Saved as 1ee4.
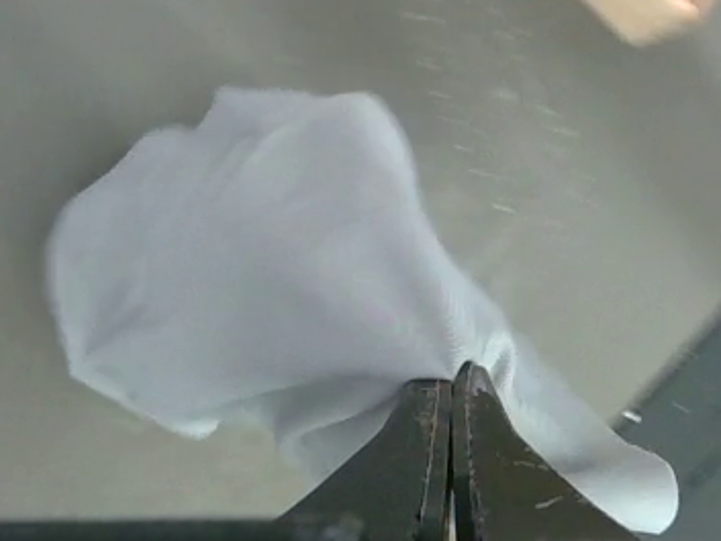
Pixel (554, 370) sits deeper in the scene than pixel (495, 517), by 331 millimetres.
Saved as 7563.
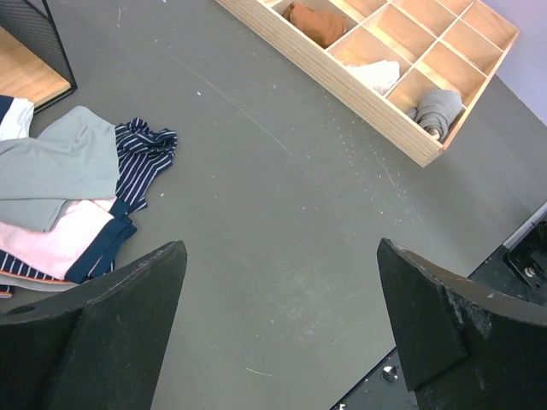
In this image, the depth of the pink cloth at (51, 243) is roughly 297 millimetres.
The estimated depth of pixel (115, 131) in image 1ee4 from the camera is 343 millimetres.
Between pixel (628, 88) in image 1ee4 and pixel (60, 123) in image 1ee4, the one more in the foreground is pixel (60, 123) in image 1ee4.
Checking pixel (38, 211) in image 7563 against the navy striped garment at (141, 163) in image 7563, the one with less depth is pixel (38, 211) in image 7563.
